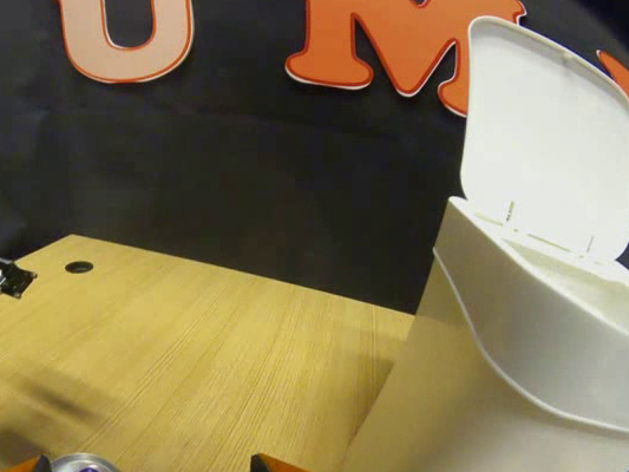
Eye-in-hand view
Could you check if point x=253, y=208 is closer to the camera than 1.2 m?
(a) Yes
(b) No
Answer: (a)
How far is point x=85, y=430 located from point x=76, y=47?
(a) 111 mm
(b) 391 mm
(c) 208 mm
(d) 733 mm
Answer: (d)
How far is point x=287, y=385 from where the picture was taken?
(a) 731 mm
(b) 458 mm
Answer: (b)
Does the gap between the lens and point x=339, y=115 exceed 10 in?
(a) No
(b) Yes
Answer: (b)
